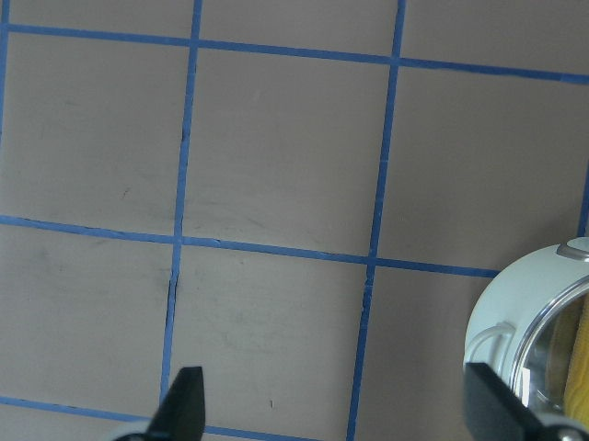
If I'm looking through this camera, how far away is the spot at pixel (319, 249)?
=> 20.5 inches.
Next, the distance between the spot at pixel (435, 341) and the spot at pixel (268, 341).
=> 8.1 inches.
Range to the spot at pixel (454, 404)?
=> 20.6 inches.
